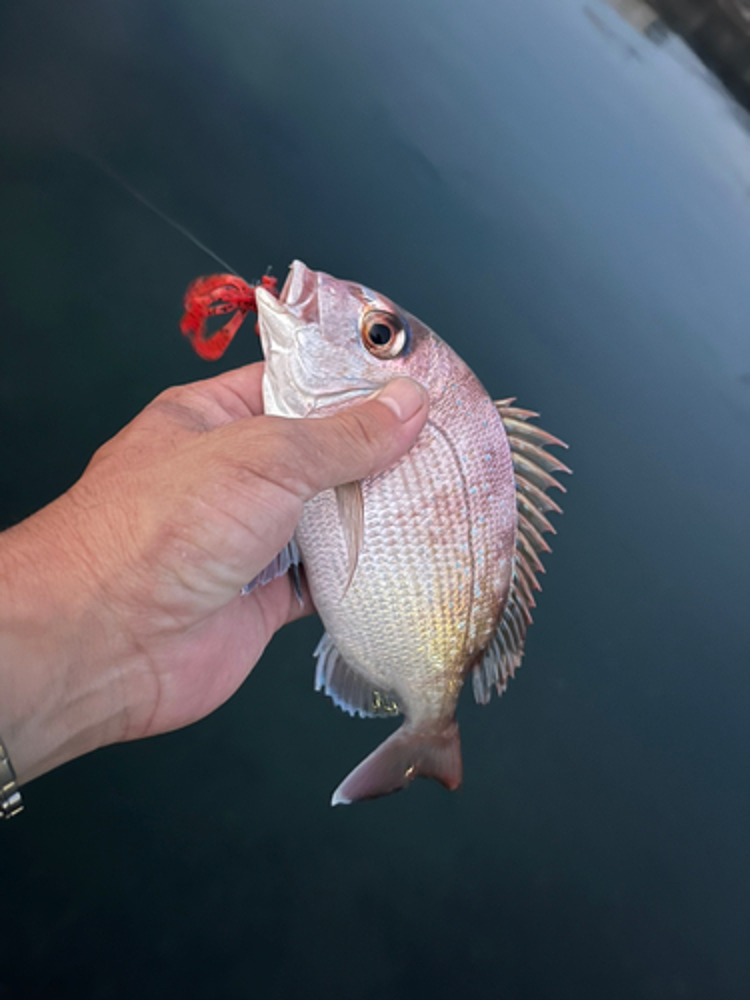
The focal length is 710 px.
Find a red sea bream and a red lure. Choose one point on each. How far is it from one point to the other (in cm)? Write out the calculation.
Red sea bream: at (409, 527), depth ≈ 23.3 cm
Red lure: at (219, 305), depth ≈ 24.5 cm
Difference across the image ≈ 10.0 cm
Depth difference = 24.5 - 23.3 = 1.2 cm
Total distance = √(difference across the image² + depth difference²) = √(10.0² + 1.2²) = 10.1 cm
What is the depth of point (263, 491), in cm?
20.6
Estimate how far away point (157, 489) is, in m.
0.21
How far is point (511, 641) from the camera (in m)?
0.26
